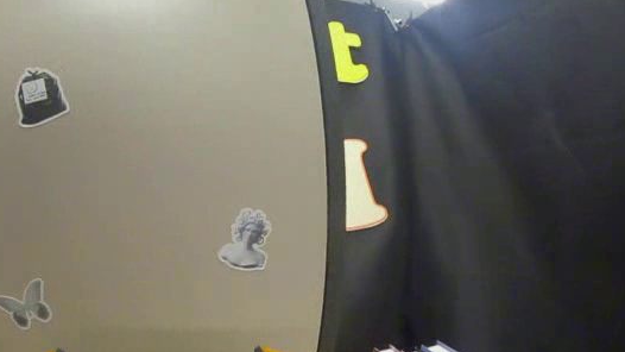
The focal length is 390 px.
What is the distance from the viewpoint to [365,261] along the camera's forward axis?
0.959 meters

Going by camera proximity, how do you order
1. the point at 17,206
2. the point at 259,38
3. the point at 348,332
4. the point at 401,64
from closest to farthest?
1. the point at 17,206
2. the point at 259,38
3. the point at 348,332
4. the point at 401,64

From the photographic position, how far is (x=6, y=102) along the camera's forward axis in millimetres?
205

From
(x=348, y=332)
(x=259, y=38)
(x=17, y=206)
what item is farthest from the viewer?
(x=348, y=332)

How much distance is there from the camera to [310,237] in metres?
0.295

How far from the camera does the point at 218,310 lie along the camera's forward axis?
0.267 metres

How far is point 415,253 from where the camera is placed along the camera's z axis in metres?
0.987

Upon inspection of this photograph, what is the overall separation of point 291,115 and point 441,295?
80.4 centimetres

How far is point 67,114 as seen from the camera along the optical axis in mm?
225

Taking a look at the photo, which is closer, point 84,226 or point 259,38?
point 84,226

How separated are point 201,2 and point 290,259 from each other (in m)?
0.240

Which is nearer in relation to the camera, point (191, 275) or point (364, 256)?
point (191, 275)

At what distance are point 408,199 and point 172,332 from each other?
0.879 m

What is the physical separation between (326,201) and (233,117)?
102 millimetres

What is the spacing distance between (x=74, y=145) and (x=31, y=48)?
0.098 m

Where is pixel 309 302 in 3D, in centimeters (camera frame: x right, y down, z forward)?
(0.4, 11.5, 29.6)

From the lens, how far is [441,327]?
0.863m

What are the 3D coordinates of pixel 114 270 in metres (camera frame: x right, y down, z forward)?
(-0.137, 0.079, 0.236)

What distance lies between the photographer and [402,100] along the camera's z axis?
113.0cm

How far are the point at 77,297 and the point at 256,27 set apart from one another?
27.6 cm

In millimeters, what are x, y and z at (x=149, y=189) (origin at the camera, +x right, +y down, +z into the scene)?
(-114, 11, 248)

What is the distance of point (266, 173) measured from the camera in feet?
0.925
